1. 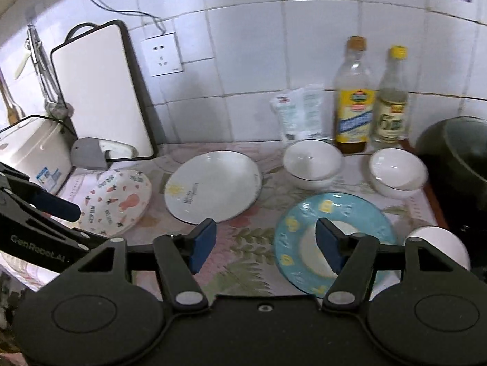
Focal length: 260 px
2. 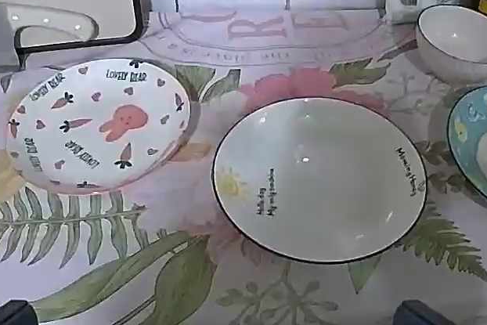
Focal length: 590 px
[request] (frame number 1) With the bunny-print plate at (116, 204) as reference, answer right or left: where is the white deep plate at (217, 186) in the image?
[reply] right
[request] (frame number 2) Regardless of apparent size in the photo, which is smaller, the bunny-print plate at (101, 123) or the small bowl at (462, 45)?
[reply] the small bowl
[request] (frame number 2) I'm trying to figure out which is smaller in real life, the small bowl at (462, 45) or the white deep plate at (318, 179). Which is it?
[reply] the small bowl
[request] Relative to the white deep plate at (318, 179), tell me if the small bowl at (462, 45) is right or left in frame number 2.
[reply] right
